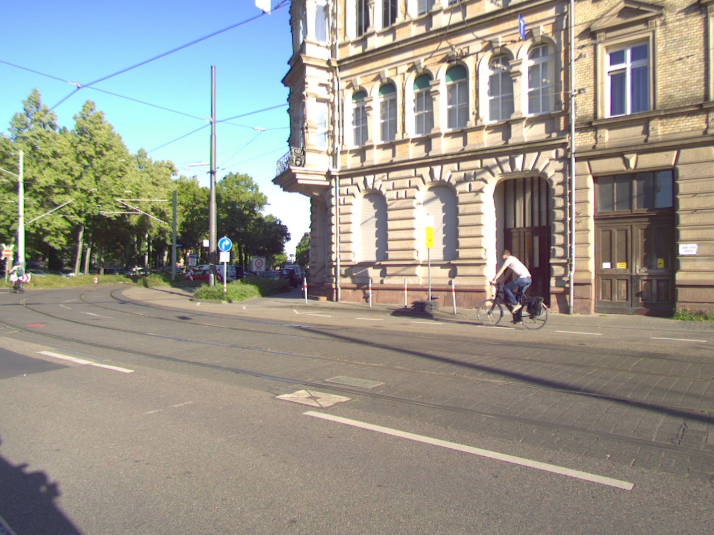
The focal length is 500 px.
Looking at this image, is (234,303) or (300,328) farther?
(234,303)

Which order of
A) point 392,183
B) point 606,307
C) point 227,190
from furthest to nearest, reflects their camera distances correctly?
1. point 227,190
2. point 392,183
3. point 606,307

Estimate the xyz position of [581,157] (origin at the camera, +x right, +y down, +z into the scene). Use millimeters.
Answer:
(6459, -3066, 14171)

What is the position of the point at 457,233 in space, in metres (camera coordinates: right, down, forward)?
(3.37, -1.12, 16.60)

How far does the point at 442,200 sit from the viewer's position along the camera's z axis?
1720 cm

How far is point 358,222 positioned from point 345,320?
7449 mm

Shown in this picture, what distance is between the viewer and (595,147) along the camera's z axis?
550 inches

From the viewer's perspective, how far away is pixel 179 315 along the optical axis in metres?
13.9

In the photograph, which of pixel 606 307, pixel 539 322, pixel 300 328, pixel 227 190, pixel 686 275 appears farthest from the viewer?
pixel 227 190

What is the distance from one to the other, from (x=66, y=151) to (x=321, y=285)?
3676cm

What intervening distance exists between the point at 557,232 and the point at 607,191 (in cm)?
247

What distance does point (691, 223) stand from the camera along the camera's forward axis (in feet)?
41.1

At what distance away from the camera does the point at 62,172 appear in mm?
44966

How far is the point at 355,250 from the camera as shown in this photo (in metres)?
19.3

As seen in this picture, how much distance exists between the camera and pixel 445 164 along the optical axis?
1680cm

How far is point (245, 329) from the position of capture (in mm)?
10463

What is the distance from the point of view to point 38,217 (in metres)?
42.8

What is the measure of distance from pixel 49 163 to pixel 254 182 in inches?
1356

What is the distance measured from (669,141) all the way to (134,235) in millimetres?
72179

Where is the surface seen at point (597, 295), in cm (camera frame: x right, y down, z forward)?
(689, 77, 1420)

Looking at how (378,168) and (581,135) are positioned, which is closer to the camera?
(581,135)

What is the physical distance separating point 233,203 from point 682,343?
57328mm

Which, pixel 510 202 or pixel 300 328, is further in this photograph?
pixel 510 202
